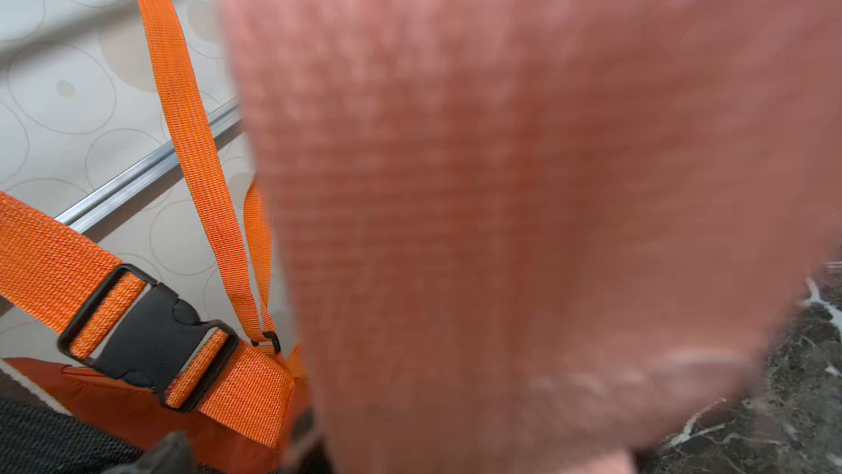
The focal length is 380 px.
Q: Along the gripper's forward direction, how far do the fingertips have left to the black buckle at pixel (158, 336)?
[A] 3 inches
[B] 2 inches
A: [A] 3 inches
Q: Do we move right or left to line up with the black buckle at pixel (158, 336)?
[A] right
[B] left
A: [B] left
